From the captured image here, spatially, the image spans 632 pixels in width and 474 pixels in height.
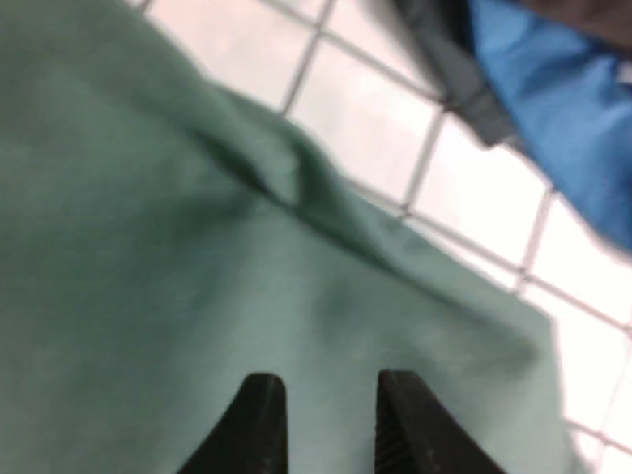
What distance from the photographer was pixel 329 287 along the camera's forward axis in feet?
0.723

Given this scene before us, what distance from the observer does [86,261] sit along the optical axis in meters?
0.192

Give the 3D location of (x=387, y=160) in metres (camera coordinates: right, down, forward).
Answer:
(0.023, -0.024, 0.233)

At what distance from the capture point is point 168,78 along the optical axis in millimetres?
199

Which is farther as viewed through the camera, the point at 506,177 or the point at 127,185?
the point at 506,177

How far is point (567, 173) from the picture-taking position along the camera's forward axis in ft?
0.837

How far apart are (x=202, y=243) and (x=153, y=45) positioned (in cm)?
5.6

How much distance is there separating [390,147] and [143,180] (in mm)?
80

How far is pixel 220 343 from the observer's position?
205 mm

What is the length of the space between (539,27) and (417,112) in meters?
0.049

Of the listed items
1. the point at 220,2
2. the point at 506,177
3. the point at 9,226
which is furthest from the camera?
the point at 506,177

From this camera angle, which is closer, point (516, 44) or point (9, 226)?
point (9, 226)

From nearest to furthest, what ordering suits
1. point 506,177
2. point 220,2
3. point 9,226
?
point 9,226
point 220,2
point 506,177

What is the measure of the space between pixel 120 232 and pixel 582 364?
0.163m

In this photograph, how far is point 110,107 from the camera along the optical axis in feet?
0.627

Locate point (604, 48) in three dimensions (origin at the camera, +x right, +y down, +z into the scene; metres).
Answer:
(0.098, -0.064, 0.251)

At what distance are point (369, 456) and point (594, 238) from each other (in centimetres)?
11.5

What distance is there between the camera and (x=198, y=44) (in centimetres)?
21.1

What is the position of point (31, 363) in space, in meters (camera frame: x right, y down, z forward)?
(-0.072, 0.032, 0.185)

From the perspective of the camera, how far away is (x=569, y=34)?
247 mm

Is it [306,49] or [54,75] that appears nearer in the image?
[54,75]

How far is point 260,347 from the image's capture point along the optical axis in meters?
0.210

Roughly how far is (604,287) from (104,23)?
0.188 metres
